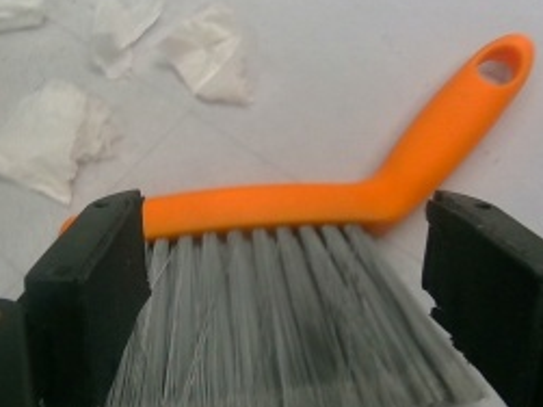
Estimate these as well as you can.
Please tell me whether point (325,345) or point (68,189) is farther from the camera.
point (68,189)
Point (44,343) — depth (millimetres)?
67
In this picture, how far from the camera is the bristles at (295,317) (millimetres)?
150
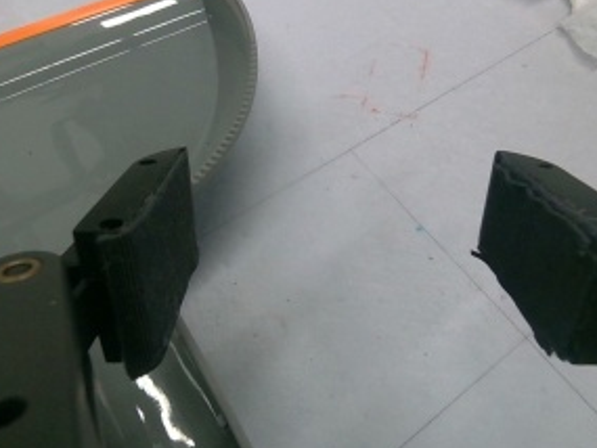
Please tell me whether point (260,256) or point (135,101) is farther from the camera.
point (135,101)
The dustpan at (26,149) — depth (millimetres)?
183
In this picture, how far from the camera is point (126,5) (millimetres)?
217
